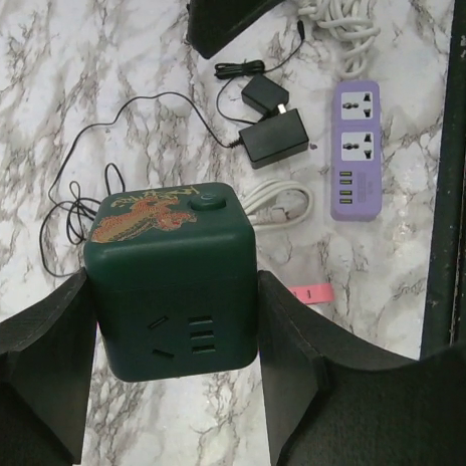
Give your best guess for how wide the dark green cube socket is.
5.3 cm

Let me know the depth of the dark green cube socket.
12.3 cm

